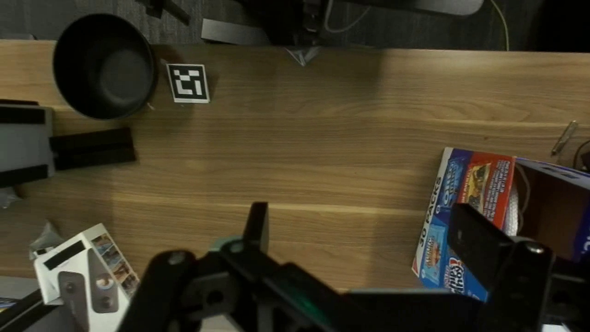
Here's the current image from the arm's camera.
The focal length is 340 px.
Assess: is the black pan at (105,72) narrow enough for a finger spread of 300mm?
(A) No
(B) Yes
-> (B)
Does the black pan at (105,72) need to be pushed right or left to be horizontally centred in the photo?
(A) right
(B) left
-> (A)
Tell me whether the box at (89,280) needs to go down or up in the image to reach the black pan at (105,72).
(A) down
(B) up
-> (B)
